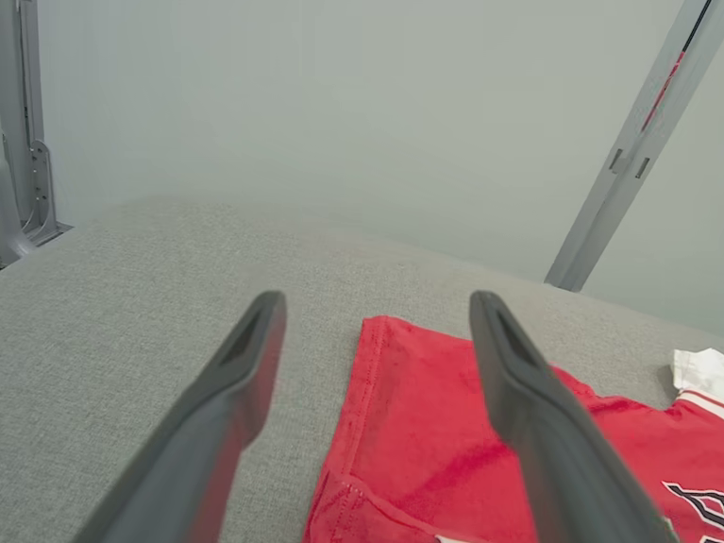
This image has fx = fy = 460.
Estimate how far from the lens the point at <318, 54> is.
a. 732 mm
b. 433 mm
a. 732 mm
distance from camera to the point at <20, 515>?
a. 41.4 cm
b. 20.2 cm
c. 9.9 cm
b. 20.2 cm
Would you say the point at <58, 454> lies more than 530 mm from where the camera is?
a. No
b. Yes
a. No
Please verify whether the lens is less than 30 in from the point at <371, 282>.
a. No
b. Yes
b. Yes
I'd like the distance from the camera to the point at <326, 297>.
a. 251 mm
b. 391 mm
b. 391 mm
